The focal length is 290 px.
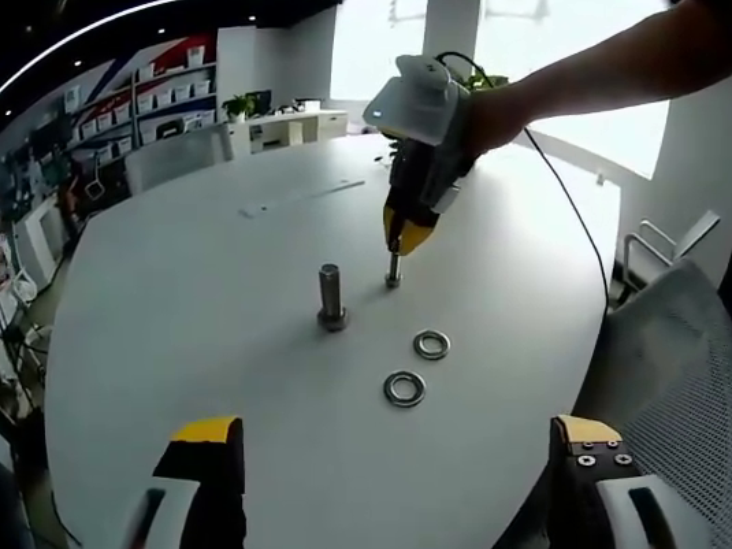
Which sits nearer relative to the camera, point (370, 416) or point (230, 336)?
point (370, 416)

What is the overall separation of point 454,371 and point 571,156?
111.94 inches

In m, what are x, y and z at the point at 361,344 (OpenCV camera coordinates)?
(-0.004, 0.068, 0.275)

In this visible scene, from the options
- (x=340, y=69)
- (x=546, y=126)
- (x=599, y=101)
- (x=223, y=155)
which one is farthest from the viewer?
(x=340, y=69)

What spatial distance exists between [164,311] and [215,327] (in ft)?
0.32

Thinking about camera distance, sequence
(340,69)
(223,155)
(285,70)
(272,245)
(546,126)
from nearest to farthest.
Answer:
(272,245), (223,155), (546,126), (340,69), (285,70)

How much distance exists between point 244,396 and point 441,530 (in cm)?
19.3

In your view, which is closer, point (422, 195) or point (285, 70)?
point (422, 195)

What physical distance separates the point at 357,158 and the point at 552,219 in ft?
2.06

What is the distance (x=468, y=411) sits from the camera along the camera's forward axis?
0.21 meters

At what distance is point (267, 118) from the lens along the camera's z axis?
351.1 centimetres

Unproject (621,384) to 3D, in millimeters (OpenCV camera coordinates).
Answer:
(267, 110, 198)

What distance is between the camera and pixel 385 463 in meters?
0.18

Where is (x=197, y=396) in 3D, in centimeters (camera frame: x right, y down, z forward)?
(-15.7, 10.8, 21.7)

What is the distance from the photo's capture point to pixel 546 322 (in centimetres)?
29.7

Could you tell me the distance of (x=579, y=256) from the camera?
43.3cm

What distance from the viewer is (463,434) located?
0.20m

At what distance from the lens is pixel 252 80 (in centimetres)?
480.6

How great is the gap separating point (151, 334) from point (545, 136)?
3.06 metres

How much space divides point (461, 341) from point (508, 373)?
5.9 cm

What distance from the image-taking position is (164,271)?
0.38 metres

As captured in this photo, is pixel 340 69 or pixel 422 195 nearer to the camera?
pixel 422 195

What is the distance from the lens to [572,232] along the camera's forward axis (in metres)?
0.52
